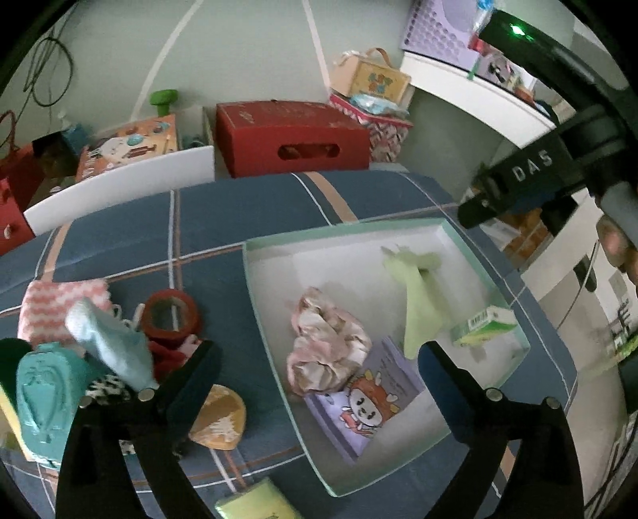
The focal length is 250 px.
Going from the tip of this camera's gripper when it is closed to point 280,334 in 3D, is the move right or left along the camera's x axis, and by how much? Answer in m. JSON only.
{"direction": "left", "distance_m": 0.032}

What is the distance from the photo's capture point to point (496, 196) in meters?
0.086

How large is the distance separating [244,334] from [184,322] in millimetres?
58

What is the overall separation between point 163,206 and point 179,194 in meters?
0.033

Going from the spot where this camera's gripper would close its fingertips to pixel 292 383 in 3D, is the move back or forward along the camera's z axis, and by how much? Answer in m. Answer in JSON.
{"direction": "forward", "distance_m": 0.030}

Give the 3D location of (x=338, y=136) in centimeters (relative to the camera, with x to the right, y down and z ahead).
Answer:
(4.5, -30.5, 48.1)

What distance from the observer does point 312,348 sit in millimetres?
173

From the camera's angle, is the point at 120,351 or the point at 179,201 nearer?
the point at 120,351

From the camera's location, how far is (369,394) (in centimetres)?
15.8

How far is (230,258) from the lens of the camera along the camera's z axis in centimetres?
25.0

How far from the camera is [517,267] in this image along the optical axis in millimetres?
1182

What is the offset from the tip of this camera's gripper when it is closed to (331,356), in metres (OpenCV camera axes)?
(0.010, 0.027, 0.048)

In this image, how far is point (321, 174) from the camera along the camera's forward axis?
40.0cm

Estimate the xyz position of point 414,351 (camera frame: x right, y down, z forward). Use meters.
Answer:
(0.085, 0.068, 0.197)

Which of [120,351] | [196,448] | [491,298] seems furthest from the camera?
[491,298]

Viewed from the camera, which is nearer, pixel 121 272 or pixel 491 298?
pixel 121 272

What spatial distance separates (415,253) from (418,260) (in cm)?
4.6

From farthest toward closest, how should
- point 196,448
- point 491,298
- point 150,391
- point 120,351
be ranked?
point 491,298
point 196,448
point 120,351
point 150,391

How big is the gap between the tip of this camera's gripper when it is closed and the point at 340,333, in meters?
0.066

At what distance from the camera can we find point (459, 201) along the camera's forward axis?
1.521m

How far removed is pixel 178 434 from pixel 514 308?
414 millimetres

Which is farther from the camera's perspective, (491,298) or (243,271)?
(491,298)

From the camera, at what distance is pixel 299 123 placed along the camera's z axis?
1.446ft

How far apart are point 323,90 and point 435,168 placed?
0.820 meters

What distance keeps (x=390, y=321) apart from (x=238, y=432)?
0.572ft

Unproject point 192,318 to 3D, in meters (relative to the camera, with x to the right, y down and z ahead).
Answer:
(-0.107, 0.037, 0.187)

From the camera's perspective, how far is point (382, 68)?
1.607 feet
